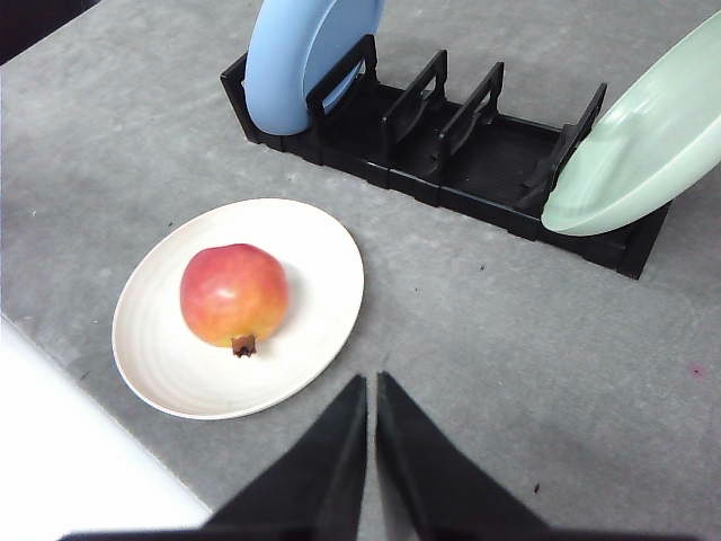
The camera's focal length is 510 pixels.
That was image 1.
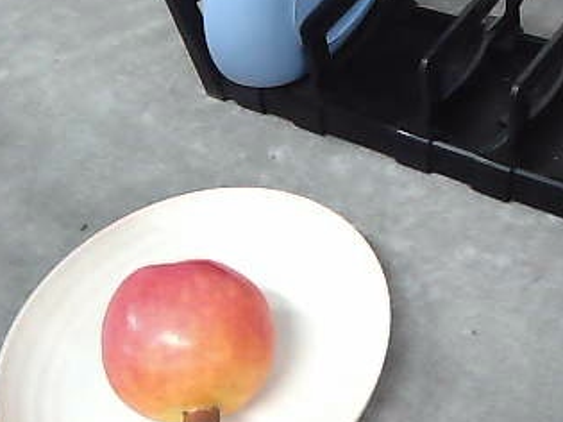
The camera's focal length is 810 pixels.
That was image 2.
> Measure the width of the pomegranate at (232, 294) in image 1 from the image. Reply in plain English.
About 7.6 cm across.
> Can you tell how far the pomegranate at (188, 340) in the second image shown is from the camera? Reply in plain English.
Around 34.2 cm.
